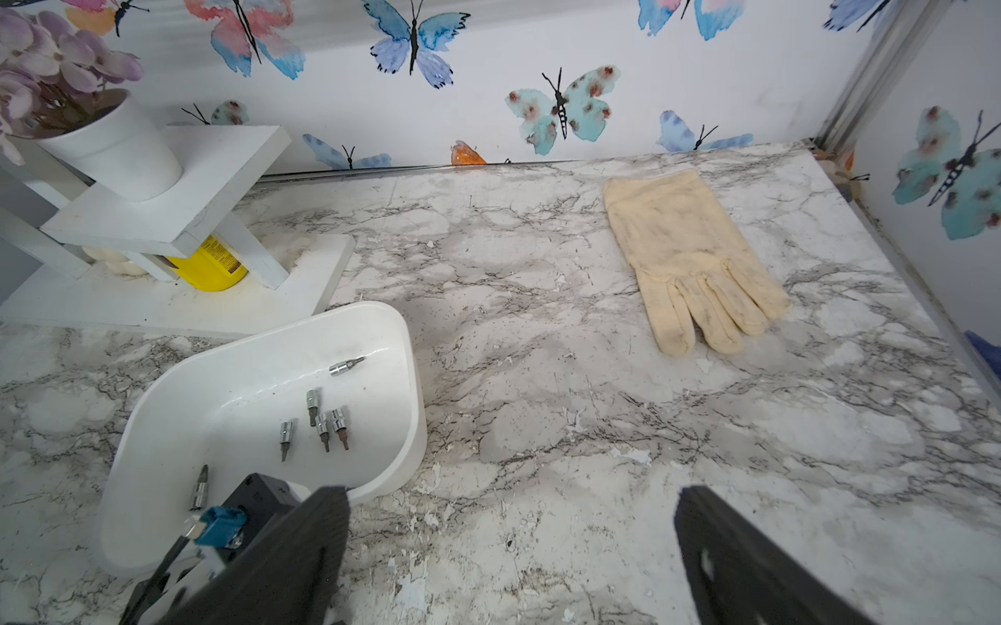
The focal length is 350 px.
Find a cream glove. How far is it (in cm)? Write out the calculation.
Location: (704, 278)
Endpoints: (637, 280), (743, 239)
Size in the image = √((743 - 637)² + (280 - 239)²) = 114 px
Physical size ≈ 13.0 cm
Distance from the camera = focal length × physical size / size in the image = 350 × 13.0 / 114 = 39.9 cm
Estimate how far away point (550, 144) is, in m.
0.53
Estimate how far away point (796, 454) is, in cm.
28.2
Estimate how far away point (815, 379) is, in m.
0.31
